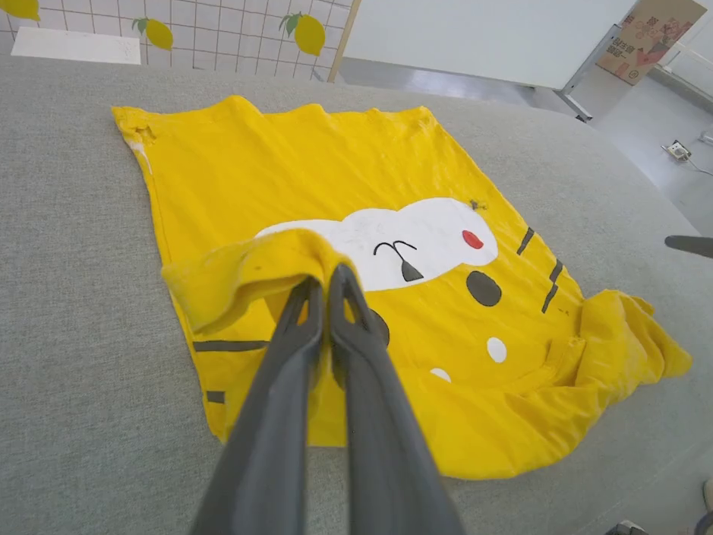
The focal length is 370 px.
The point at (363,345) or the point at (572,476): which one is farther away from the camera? The point at (572,476).
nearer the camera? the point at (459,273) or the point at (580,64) The point at (459,273).
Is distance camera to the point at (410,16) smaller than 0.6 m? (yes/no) No.
